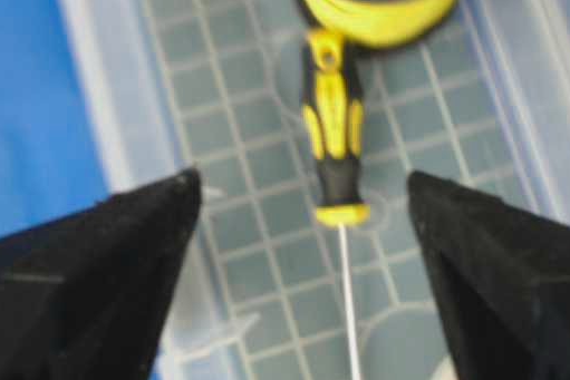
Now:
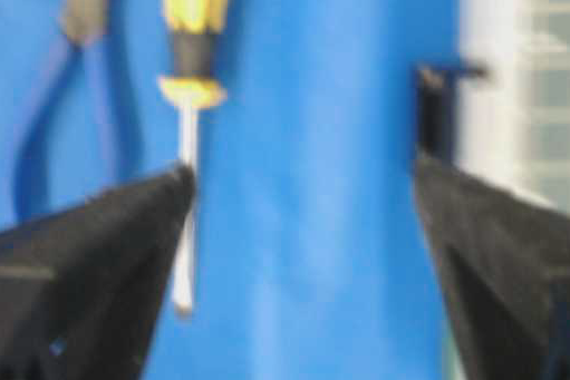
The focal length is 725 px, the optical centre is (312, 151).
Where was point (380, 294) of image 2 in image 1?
out of view
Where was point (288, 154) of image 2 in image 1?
hidden
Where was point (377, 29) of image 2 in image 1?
hidden
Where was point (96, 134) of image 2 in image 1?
out of view
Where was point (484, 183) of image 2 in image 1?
on the gripper
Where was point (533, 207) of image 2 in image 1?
on the gripper
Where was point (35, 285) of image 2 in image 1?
on the gripper
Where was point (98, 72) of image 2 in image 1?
out of view
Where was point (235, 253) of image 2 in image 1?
out of view
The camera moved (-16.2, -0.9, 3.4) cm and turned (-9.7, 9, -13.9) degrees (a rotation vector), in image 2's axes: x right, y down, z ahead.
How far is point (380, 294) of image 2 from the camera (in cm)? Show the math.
Same point in image 1: out of view, so can't triangulate
Estimated depth ≈ 30.3 cm
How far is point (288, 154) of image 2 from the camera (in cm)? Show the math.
Same point in image 1: hidden, so can't triangulate
Estimated depth ≈ 29.7 cm
